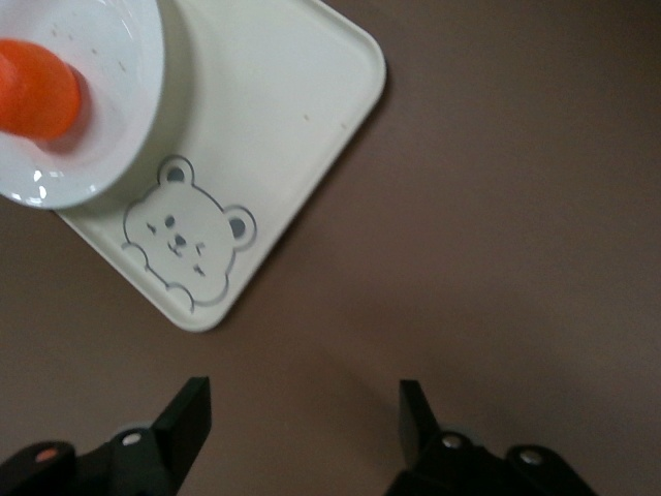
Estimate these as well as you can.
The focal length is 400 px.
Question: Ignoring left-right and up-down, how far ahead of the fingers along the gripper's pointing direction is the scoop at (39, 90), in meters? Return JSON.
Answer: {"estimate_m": 0.163}

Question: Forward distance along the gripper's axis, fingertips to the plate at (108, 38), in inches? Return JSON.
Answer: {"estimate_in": 7.5}

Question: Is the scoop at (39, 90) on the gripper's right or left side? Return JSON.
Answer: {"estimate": "left"}

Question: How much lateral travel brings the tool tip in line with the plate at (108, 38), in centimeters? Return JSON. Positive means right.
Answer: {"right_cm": -17.3}

